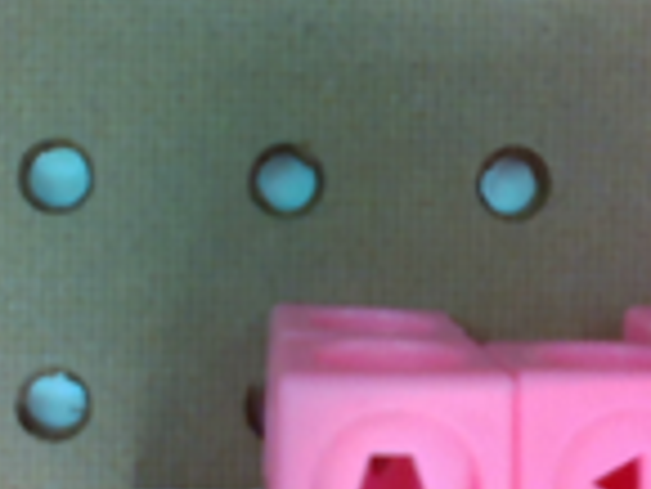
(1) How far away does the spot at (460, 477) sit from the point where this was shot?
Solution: Maybe 118 mm.
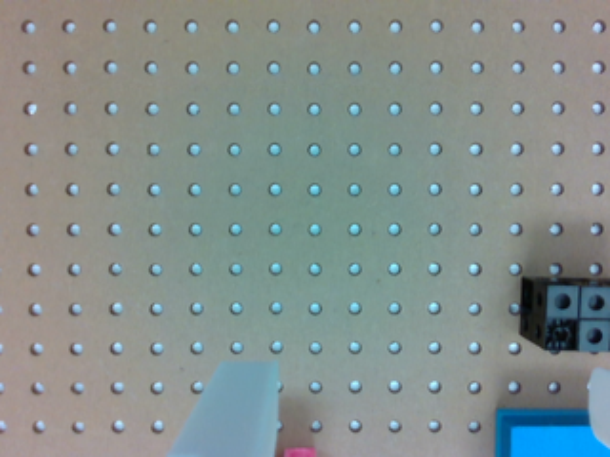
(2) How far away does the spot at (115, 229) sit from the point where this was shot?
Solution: Maybe 370 mm.
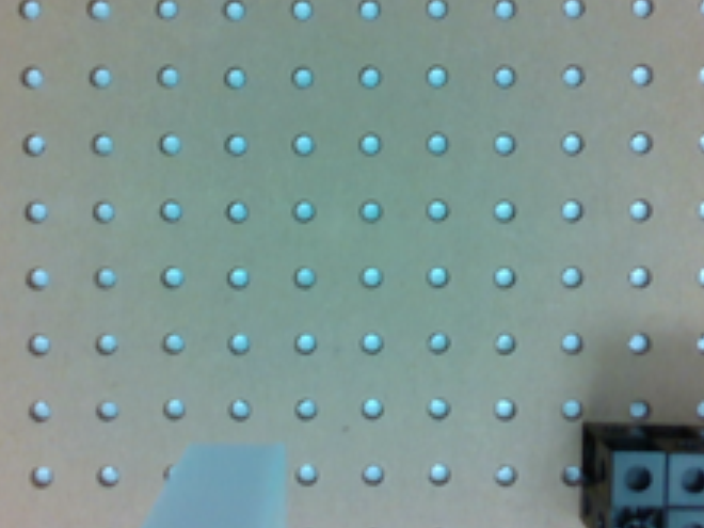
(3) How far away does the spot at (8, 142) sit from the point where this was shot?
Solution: Maybe 366 mm.
